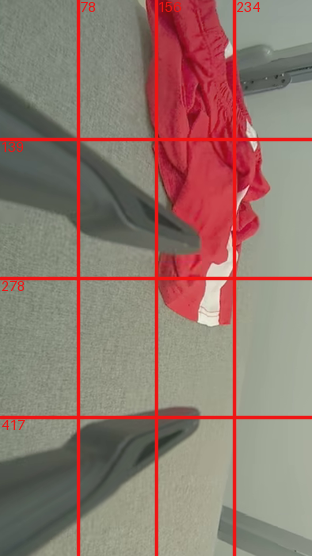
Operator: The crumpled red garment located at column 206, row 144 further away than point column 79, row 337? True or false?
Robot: True.
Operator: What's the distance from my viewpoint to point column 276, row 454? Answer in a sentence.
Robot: The distance between the lens and point column 276, row 454 is 728 mm.
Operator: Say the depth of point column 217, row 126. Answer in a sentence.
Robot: The depth at point column 217, row 126 is 366 mm.
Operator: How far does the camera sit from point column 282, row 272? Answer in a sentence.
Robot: The distance between the lens and point column 282, row 272 is 804 mm.
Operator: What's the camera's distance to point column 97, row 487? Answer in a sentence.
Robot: Looking through the camera, point column 97, row 487 is about 71 mm away.
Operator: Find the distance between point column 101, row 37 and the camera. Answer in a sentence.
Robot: Looking through the camera, point column 101, row 37 is about 295 mm away.
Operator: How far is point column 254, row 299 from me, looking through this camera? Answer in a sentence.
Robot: Point column 254, row 299 has a depth from the camera of 522 mm.
